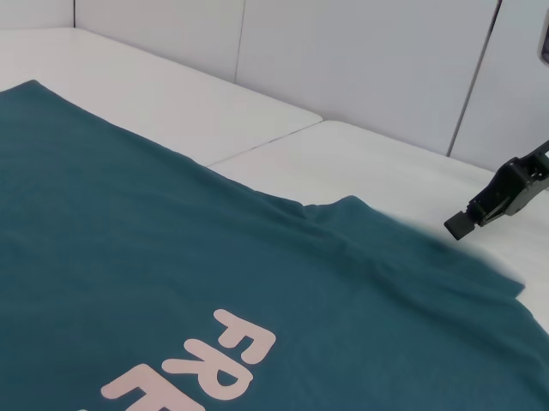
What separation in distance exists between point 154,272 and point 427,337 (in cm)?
20.5

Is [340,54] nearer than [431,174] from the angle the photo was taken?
No

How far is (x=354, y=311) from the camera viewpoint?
39.1cm

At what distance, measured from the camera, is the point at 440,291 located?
1.398 ft

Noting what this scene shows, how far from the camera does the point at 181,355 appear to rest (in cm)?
32.2

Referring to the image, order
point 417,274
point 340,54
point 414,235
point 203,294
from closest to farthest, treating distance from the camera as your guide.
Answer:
point 203,294 → point 417,274 → point 414,235 → point 340,54

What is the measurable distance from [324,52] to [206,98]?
0.200 m

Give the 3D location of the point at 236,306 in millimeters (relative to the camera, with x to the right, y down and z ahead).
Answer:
(-23, 70, 372)

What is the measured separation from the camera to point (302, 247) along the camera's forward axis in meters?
0.456

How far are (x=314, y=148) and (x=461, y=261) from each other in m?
0.284

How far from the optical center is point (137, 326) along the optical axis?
0.338m

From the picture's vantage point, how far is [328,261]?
0.443 meters

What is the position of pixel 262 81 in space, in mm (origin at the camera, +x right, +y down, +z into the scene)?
(-12, -220, 903)

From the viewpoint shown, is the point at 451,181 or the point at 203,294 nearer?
the point at 203,294

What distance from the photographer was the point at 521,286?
0.461m

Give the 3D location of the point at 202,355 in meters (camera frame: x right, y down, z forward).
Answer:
(-0.042, 0.091, 0.325)

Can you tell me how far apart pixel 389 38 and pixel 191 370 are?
0.609 meters

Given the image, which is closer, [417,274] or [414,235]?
[417,274]

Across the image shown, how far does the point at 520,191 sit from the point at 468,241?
0.306ft

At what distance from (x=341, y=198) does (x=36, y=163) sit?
0.313m

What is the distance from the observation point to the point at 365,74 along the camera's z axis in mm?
799

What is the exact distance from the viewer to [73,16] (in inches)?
42.07

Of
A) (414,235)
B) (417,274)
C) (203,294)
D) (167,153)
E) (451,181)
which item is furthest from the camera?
(451,181)
